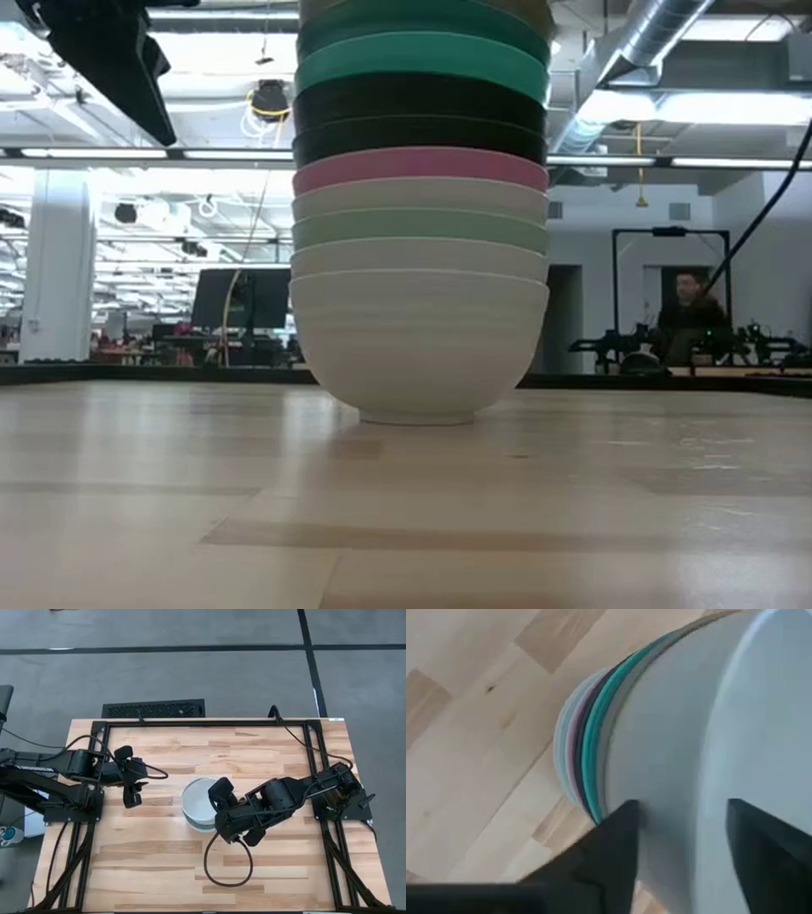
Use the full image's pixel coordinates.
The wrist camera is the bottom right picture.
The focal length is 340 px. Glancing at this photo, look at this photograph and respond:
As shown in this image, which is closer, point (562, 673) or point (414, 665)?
point (414, 665)

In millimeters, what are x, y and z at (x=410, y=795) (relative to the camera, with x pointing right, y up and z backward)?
(-175, -30, -324)

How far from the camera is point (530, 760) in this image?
0.355 metres

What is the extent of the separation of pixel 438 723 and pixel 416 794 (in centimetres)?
6.6

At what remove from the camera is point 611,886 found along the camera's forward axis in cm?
6.6

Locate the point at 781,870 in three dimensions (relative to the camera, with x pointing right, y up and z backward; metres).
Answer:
(0.036, -0.023, -0.068)

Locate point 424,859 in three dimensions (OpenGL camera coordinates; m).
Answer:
(-0.169, -0.091, -0.336)

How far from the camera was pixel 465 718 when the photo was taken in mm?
329

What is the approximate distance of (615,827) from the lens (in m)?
0.083

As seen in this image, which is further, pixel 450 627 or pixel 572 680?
pixel 572 680

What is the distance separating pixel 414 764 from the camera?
0.321 m

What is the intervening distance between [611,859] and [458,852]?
0.318m

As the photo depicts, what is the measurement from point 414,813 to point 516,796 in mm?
87

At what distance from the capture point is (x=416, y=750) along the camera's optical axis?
0.320m

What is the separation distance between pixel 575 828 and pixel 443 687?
0.622 feet

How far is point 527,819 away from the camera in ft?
1.192

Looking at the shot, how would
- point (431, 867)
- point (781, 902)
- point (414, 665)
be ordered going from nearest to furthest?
1. point (781, 902)
2. point (414, 665)
3. point (431, 867)

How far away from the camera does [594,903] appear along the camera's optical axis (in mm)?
56

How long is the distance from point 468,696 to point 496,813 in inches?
4.59

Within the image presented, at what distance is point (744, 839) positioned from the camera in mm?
87

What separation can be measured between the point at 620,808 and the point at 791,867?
0.047 m

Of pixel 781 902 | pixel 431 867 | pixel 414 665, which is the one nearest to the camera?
pixel 781 902

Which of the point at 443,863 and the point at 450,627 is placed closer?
the point at 450,627
